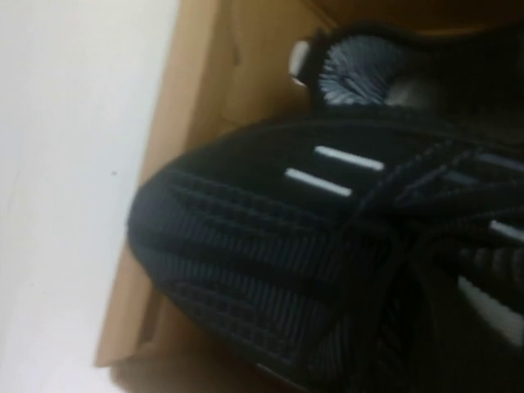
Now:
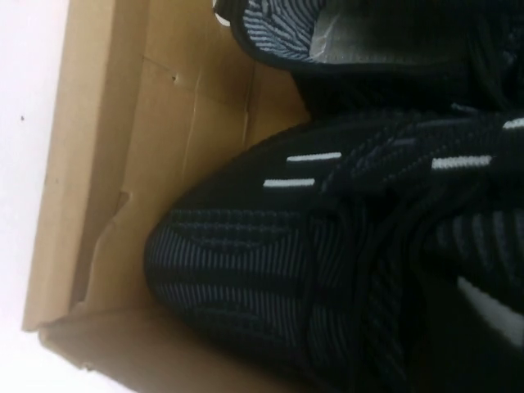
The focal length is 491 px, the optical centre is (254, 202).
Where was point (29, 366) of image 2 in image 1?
out of view
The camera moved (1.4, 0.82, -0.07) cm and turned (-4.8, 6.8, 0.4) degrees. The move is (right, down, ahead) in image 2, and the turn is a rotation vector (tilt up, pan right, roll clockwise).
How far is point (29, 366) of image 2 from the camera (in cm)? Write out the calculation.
Match in image 1: out of view, so can't triangulate
Depth: about 41.6 cm
